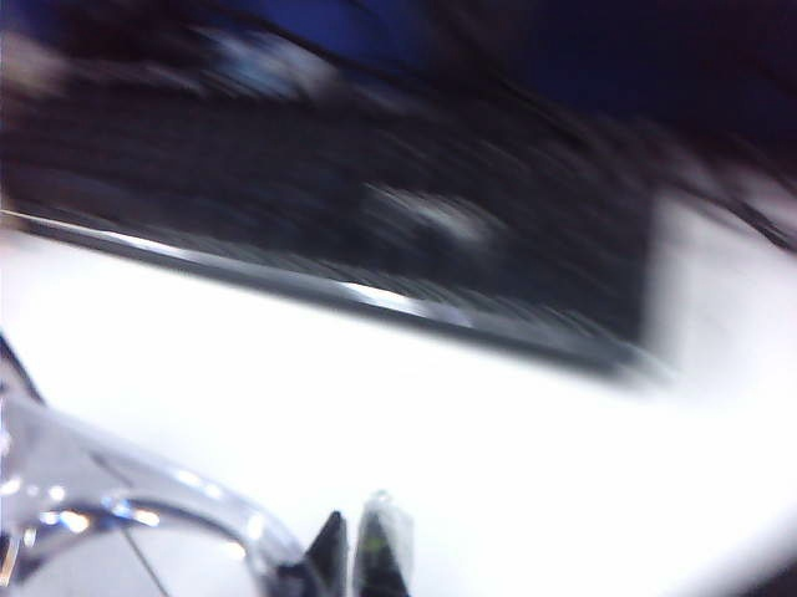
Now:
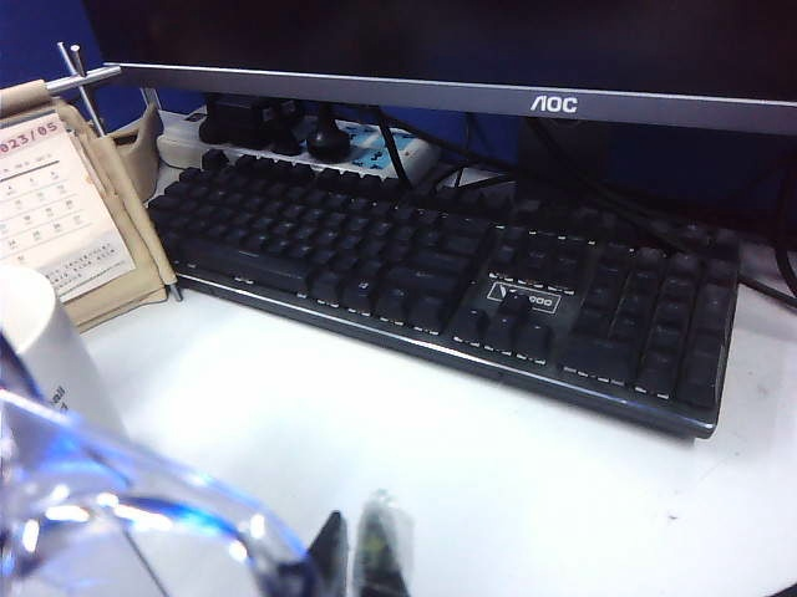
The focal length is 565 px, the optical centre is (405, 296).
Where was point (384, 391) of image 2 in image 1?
[276, 344]
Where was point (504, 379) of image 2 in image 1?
[422, 324]
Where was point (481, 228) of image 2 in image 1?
[396, 147]
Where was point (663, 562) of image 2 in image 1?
[609, 536]
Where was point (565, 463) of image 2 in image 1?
[493, 420]
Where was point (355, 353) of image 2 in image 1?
[244, 302]
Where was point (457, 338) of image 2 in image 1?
[367, 277]
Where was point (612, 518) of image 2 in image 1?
[547, 483]
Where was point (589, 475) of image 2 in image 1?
[521, 433]
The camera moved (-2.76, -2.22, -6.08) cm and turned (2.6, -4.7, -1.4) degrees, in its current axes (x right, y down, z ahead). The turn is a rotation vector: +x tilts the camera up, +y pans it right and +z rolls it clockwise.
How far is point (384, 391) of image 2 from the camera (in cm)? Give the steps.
Same point in image 1: (276, 344)
Lens distortion: small
Corrected for the turn = (276, 344) rotated by (-2.6, 4.7, 1.4) degrees = (322, 366)
Parallax in x = 322 − 384 = -62 px
Pixels from centre = 322 − 405 = -83 px
Depth = (focal length × move right − pixels from centre × move ahead) / parallax = (565 × (-2.76) − (-83) × (-6.08)) / (-62) = (-1559.4 − 504.64) / (-62) = -2064.04 / (-62) = 33.3 cm
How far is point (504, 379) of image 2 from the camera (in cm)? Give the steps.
Same point in image 1: (422, 324)
Lens distortion: small
Corrected for the turn = (422, 324) rotated by (-2.6, 4.7, 1.4) degrees = (468, 351)
Parallax in x = 468 − 504 = -36 px
Pixels from centre = 468 − 405 = 63 px
Depth = (focal length × move right − pixels from centre × move ahead) / parallax = (565 × (-2.76) − 63 × (-6.08)) / (-36) = (-1559.4 − (-383.04)) / (-36) = -1176.36 / (-36) = 32.7 cm
